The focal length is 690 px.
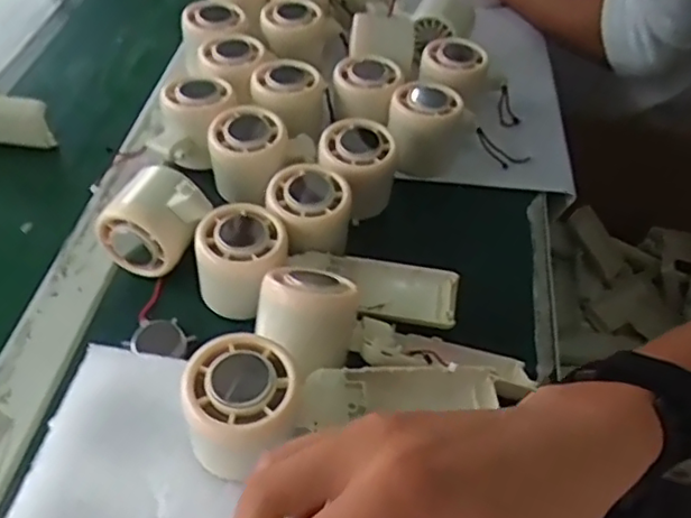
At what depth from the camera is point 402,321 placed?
16.61 inches

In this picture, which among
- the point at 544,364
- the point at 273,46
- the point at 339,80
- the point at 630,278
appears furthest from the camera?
the point at 630,278

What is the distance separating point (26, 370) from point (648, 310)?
26.23 inches

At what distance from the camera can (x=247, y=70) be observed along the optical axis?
54.7cm

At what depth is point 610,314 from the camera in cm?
81.0

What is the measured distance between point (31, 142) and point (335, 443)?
42.3 centimetres

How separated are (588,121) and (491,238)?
26.9 cm

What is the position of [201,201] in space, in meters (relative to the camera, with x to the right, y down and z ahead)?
(-0.092, -0.037, 0.440)

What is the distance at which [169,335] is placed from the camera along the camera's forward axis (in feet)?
1.384

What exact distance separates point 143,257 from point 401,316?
173 mm

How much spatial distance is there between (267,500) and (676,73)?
61.2 centimetres

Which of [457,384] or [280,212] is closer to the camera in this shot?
[457,384]

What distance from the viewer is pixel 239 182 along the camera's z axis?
496mm

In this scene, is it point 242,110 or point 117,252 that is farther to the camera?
point 242,110

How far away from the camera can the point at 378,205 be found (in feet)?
1.706

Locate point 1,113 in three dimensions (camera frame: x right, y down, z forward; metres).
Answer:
(-0.268, -0.113, 0.535)

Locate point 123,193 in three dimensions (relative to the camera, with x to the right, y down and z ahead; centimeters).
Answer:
(-14.6, -4.3, 45.2)

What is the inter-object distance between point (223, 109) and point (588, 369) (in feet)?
1.057

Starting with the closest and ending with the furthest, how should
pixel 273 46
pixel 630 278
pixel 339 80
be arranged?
pixel 339 80
pixel 273 46
pixel 630 278

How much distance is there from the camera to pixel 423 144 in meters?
0.524

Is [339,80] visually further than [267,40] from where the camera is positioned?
No

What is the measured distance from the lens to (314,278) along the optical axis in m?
0.401

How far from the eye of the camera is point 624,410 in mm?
280
